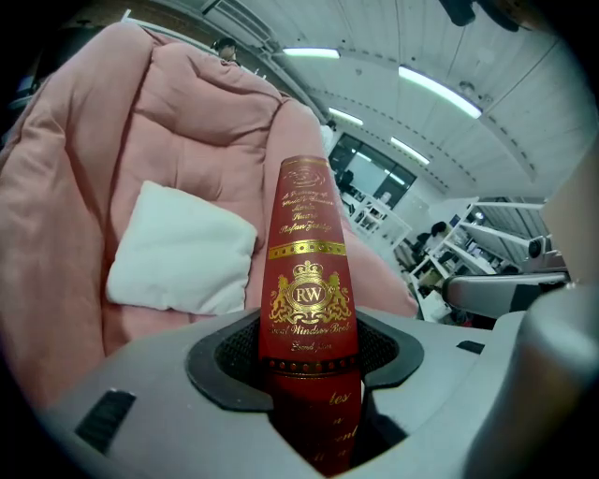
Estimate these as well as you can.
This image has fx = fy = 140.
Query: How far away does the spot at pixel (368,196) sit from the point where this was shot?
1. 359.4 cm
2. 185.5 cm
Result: 2. 185.5 cm
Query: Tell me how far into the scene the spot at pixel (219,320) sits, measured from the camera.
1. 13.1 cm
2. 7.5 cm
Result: 2. 7.5 cm
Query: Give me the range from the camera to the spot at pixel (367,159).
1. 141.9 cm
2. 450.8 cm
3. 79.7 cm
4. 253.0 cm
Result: 2. 450.8 cm
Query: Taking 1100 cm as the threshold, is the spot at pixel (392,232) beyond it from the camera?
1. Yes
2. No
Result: 2. No
